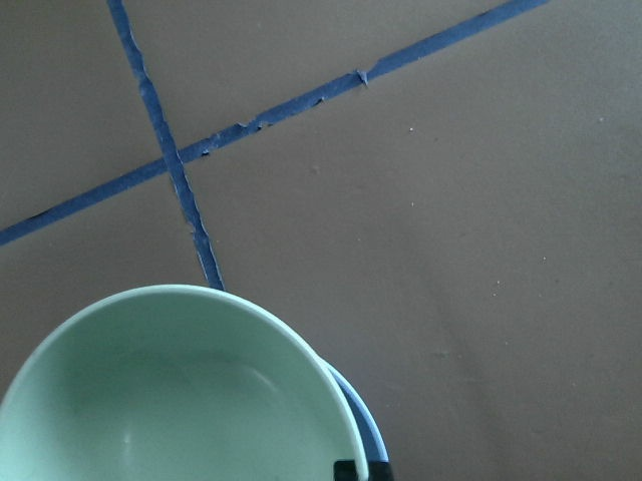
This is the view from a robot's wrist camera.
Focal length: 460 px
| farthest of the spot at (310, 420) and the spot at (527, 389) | the spot at (527, 389) |
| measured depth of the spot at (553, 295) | 25 cm |
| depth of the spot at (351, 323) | 26 cm |
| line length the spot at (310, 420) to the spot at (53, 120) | 26 cm |
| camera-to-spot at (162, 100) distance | 29 cm |
